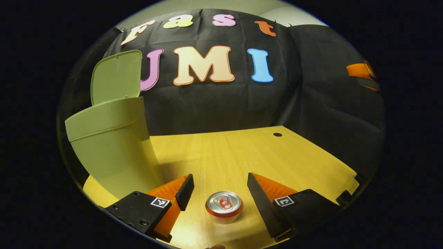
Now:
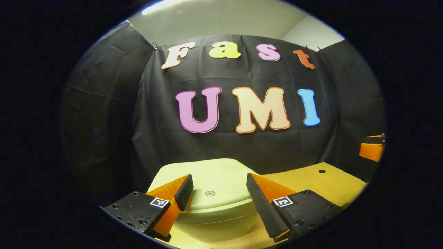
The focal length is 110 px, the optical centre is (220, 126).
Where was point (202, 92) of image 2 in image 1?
[148, 55]
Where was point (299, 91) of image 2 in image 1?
[249, 50]
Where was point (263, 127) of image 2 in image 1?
[202, 79]
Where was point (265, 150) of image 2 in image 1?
[207, 105]
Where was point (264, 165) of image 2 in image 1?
[208, 121]
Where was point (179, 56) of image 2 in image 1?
[137, 32]
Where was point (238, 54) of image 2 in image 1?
[191, 22]
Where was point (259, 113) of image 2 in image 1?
[198, 67]
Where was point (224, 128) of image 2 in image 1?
[163, 83]
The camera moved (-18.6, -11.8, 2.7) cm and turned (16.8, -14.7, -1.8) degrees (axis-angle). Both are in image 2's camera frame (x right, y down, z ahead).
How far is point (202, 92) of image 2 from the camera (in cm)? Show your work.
In image 1: (148, 55)
Lens distortion: too large to triangulate
Depth: about 63.7 cm
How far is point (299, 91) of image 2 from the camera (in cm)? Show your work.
In image 1: (249, 50)
Lens distortion: too large to triangulate
Depth: about 57.3 cm
